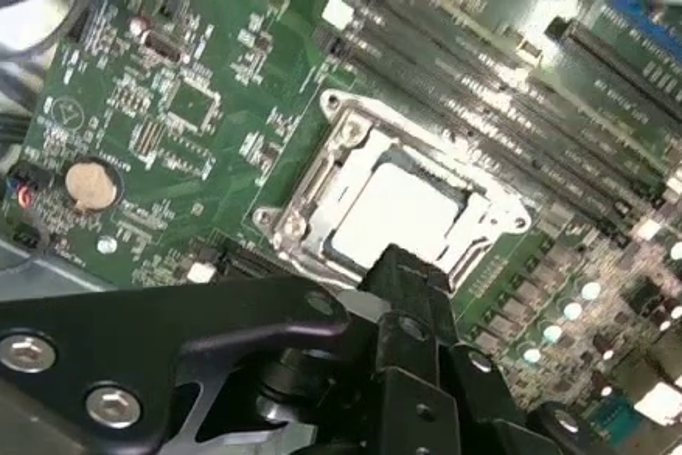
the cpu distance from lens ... 25.5 cm.
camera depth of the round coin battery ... 25.2 cm.
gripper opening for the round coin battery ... 2.0 cm.
